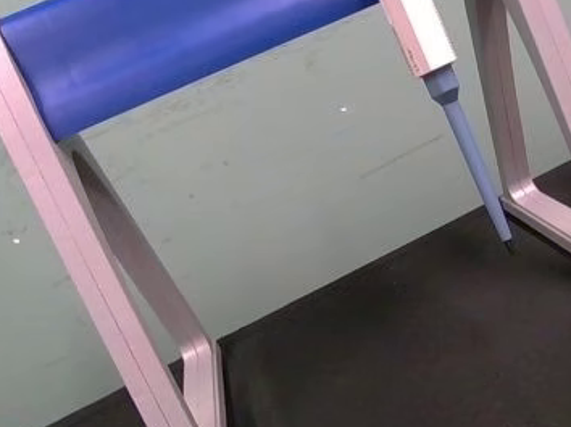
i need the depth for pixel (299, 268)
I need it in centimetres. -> 88.3 cm
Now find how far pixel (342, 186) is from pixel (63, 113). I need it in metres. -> 0.539 m
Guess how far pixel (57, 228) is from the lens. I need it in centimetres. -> 35.0 cm
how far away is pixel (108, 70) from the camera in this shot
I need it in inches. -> 13.8 in
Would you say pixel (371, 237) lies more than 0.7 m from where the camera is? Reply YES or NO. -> YES
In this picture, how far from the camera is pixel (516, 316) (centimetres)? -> 39.5 cm
